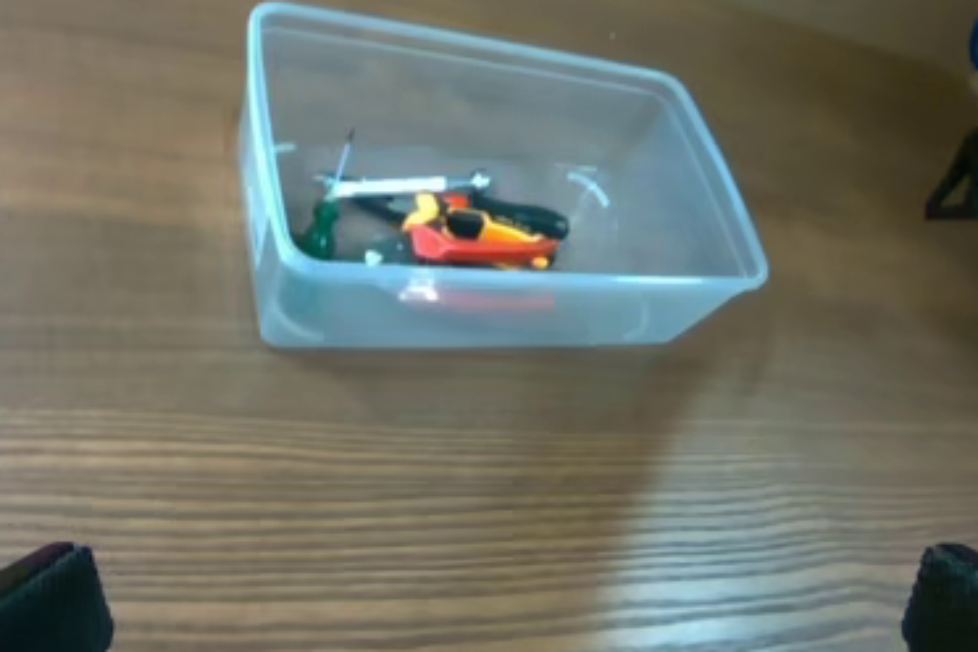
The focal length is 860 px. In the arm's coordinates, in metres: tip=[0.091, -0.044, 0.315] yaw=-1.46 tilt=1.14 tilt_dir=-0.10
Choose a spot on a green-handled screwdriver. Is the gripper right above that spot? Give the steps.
Green-handled screwdriver: pixel (322, 224)
Spot straight below the gripper: below the picture
Offset right in the picture ≈ 0.019 m
Offset up in the picture ≈ 0.306 m
Picture right, in the arm's axes = (cos(yaw), sin(yaw)) = (cos(-1.46), sin(-1.46)) = (0.111, -0.994)
Picture up, in the arm's axes = (-sin(yaw), cos(yaw)) = (0.994, 0.111)
Move = offset right · picture right + offset up · picture up = 0.019 · (0.111, -0.994) + 0.306 · (0.994, 0.111) = (0.306, 0.015) m
New position = tip + move = (0.091, -0.044) + (0.306, 0.015) = (0.397, -0.029) m
Length of the move = √(0.306² + 0.015²) = 0.306 m
Lined up (within 0.02 m)? 0.306 ≥ 0.02, so no
